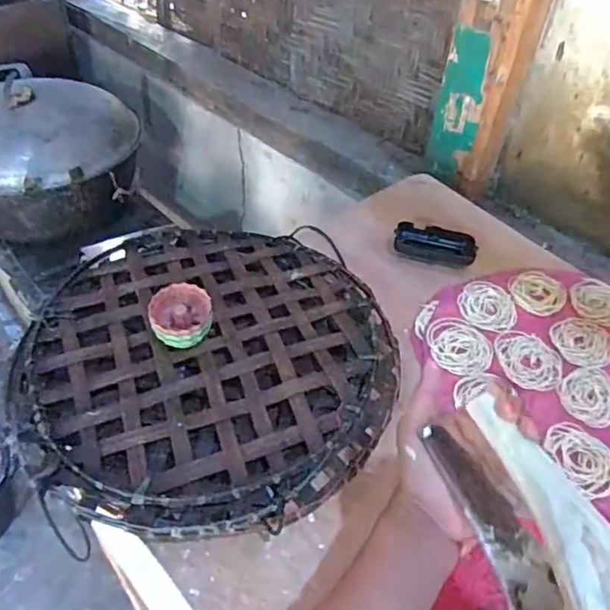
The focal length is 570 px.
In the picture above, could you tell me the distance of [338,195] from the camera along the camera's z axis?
3.834ft

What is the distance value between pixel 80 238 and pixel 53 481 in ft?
2.870

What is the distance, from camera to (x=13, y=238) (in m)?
1.257

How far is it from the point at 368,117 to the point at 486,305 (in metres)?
0.622

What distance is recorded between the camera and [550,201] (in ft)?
3.141

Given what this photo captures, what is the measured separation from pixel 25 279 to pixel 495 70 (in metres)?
1.047

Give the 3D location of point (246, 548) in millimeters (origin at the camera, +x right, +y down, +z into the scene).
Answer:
(-53, 218, 510)

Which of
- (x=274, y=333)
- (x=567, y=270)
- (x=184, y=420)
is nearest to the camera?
(x=184, y=420)

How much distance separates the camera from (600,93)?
80.3cm

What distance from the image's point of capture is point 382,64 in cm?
108.9

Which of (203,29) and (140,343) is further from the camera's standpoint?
(203,29)

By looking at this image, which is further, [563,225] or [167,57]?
[167,57]

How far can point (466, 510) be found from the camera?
39.6 centimetres

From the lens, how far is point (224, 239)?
74.4 cm

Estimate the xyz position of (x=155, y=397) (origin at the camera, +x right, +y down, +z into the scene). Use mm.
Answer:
(-148, 92, 565)

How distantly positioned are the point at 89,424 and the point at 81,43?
140.9cm

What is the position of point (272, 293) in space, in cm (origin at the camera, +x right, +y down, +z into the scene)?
(-3.8, -1.4, 66.7)

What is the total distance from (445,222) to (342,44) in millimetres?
530

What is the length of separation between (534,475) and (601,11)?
0.685 meters

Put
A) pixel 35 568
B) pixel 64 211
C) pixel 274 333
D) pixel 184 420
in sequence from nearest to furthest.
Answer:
1. pixel 184 420
2. pixel 274 333
3. pixel 64 211
4. pixel 35 568

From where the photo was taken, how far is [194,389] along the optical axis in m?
0.575

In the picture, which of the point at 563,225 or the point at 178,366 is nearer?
the point at 178,366

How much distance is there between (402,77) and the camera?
1.060 m
